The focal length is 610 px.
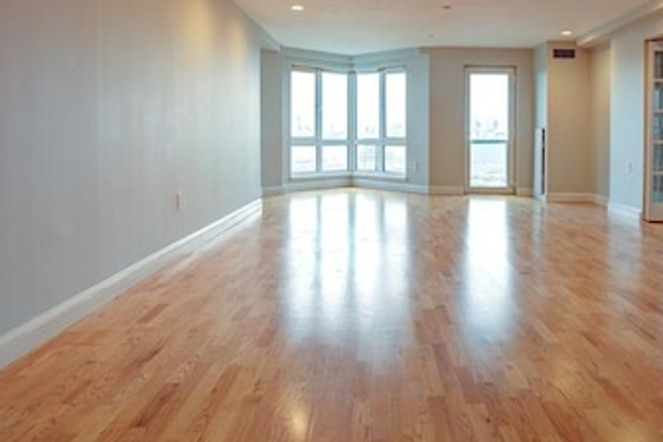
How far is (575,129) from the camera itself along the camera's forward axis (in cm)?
888

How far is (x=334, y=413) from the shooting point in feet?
7.52

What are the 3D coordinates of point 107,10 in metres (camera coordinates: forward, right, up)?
(3.67, -1.33, 1.27)

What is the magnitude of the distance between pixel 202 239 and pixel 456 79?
577 centimetres

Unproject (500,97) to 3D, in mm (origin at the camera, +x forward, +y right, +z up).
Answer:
(9887, 2883, 2104)

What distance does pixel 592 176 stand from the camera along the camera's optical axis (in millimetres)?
8886

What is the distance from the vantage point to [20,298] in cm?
299

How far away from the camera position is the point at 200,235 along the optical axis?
18.8ft

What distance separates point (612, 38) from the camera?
755 cm

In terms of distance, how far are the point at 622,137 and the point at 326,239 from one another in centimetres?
429

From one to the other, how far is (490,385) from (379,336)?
75 cm

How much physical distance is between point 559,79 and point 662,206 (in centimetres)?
279

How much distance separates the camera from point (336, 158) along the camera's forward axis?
448 inches

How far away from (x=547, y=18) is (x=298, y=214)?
4019 millimetres

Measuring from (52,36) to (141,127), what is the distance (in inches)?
48.2

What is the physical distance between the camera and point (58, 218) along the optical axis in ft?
10.7

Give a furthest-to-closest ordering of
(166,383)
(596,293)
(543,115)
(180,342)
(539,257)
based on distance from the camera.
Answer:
(543,115) → (539,257) → (596,293) → (180,342) → (166,383)

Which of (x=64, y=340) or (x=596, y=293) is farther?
(x=596, y=293)

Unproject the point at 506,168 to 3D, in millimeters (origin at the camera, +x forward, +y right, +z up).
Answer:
(10037, 2994, 901)

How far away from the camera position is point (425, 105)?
9.95 meters

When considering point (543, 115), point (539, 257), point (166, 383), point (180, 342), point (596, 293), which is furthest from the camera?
point (543, 115)

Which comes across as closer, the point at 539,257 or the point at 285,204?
the point at 539,257

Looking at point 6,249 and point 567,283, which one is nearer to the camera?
point 6,249
